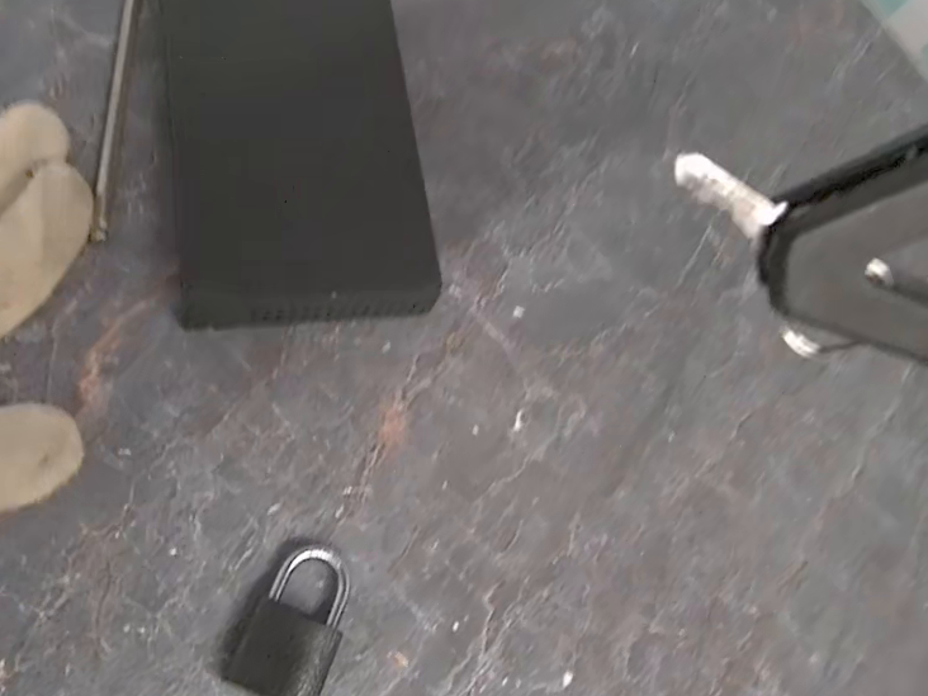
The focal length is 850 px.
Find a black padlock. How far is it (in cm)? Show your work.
Pixel: (287, 630)
Opposite edges: (254, 603), (339, 644)
Size in the image = sqrt((339 - 254)^2 + (644 - 603)^2) = 94 px
Actual size ≈ 3.2 cm
Distance = focal length * actual size / size in the image = 850 * 3.2 / 94 = 28.9 cm
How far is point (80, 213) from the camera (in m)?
0.32
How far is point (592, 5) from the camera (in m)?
0.47
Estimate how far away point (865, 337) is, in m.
0.15
